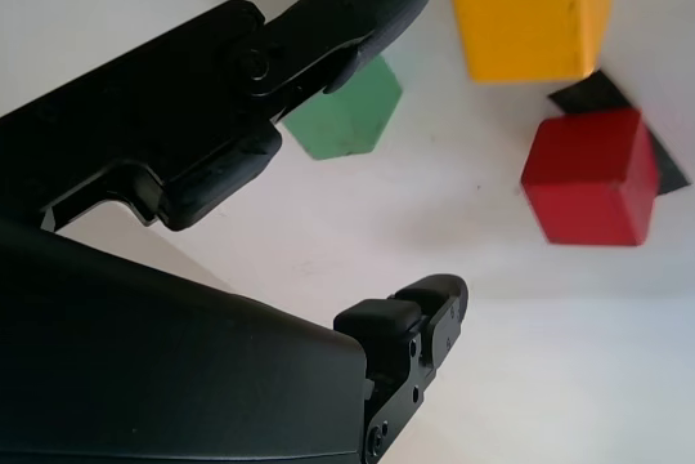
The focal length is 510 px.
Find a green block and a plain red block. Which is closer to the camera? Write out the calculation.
Green block: at (342, 123), depth ~ 26.1 cm
Plain red block: at (591, 174), depth ~ 22.3 cm
Comparison: 22.3 < 26.1
Closer: plain red block
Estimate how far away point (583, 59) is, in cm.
17.7
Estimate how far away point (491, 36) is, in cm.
18.8
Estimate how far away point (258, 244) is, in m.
0.54
